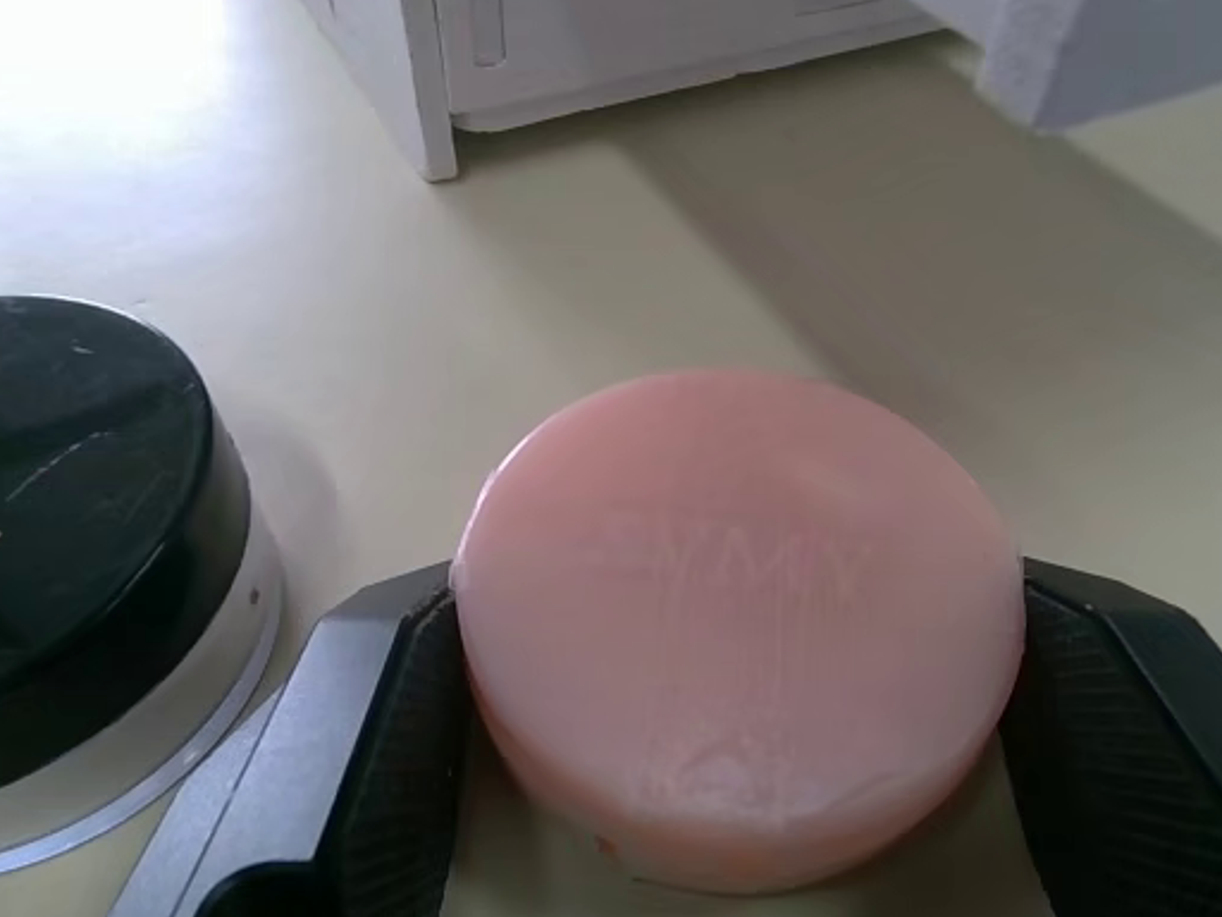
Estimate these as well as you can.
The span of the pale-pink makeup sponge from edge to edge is 5 cm.
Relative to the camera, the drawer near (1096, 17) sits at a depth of 5 cm.
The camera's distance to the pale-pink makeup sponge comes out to 9 cm.
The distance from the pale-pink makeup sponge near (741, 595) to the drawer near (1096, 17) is 5 cm.
